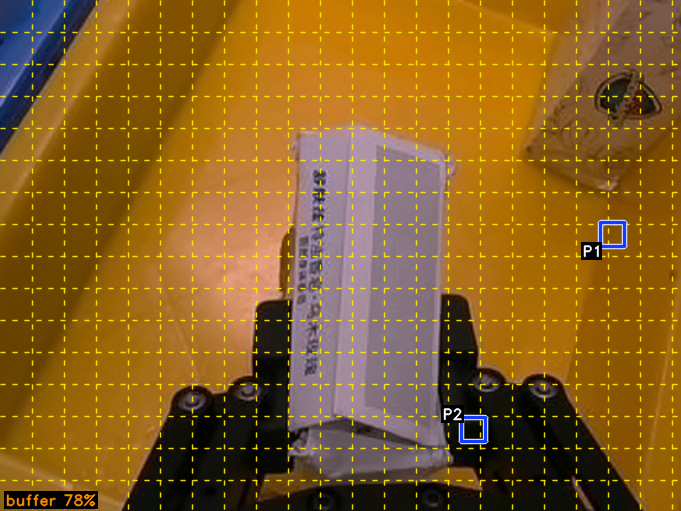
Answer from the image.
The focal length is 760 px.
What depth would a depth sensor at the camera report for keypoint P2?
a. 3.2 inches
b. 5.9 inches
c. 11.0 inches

b

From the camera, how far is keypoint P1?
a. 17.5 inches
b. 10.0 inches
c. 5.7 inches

b

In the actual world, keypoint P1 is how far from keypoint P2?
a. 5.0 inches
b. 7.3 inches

a

